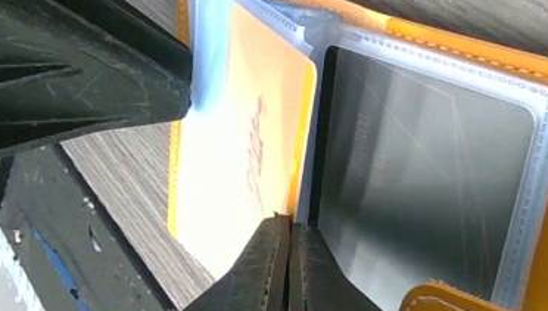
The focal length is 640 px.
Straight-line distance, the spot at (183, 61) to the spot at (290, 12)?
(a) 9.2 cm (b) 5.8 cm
b

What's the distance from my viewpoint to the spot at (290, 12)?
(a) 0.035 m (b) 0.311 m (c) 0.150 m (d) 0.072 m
c

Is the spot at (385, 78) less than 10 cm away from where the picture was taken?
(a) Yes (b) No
b

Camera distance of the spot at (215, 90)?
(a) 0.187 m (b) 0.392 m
a

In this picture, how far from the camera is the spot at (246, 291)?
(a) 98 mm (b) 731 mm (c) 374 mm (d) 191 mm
a

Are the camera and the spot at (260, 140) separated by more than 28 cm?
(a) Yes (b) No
b

